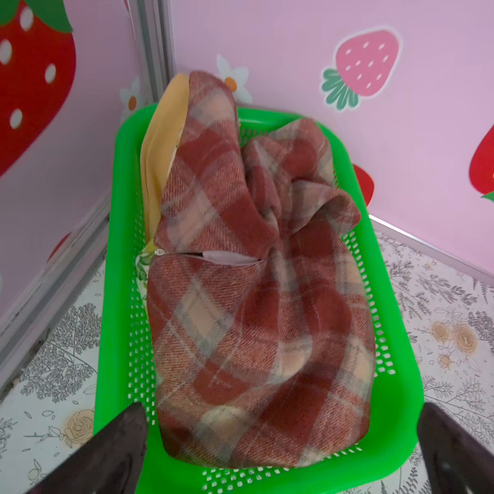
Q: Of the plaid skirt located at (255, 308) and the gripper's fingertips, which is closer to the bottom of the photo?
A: the gripper's fingertips
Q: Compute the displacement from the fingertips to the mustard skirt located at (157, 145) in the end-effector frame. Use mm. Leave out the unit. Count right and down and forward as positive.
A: (-119, -60, +222)
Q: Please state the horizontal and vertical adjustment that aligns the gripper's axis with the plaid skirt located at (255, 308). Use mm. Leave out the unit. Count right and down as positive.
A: (-21, +44)
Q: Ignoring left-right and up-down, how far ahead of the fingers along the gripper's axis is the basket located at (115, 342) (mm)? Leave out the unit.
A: 101
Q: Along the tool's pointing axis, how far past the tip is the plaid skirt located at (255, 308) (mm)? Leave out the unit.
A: 120
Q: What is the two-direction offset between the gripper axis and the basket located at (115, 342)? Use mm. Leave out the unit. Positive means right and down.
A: (-126, +58)
